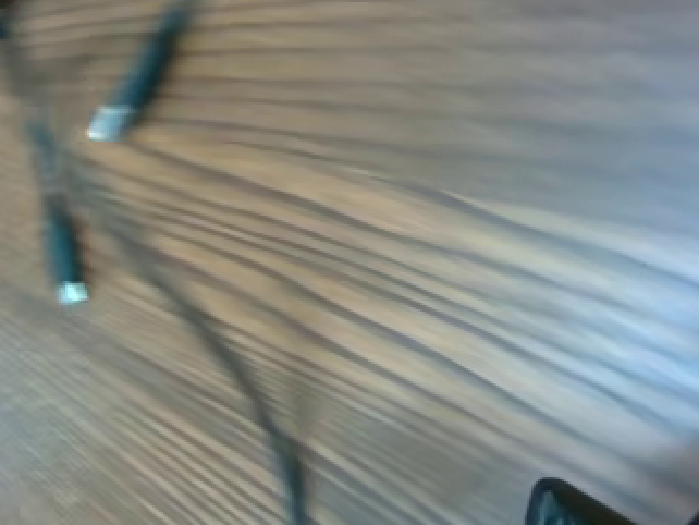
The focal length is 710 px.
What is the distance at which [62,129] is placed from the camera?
257 mm

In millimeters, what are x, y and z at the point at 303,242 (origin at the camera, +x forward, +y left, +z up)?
(193, 13, 5)

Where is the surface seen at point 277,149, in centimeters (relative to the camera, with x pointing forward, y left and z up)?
(20.0, 2.1, 3.2)

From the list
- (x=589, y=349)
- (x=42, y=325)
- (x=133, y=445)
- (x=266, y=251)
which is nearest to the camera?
(x=589, y=349)

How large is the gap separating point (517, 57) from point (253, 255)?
86 millimetres

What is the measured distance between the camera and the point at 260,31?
0.207 meters

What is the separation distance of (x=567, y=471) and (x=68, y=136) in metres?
0.201

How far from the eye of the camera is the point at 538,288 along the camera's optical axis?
16.0cm

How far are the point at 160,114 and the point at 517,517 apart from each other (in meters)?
0.158

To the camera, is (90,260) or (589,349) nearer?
(589,349)

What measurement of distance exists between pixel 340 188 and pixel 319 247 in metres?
0.017

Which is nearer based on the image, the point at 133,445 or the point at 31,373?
the point at 133,445

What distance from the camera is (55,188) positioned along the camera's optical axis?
0.840 feet

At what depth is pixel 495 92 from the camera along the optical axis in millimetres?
168

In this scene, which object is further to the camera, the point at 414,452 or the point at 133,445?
the point at 133,445

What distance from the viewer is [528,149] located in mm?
163

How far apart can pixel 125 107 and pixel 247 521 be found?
142 millimetres

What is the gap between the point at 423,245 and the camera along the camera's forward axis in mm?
175

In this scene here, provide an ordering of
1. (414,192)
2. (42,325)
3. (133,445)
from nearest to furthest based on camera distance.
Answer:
(414,192) → (133,445) → (42,325)

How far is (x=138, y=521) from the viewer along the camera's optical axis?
0.221 meters

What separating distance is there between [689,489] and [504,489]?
3.5cm

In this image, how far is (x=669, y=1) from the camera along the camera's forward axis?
0.494 ft

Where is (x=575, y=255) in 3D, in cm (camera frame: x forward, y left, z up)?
(15.6, -4.6, 0.1)
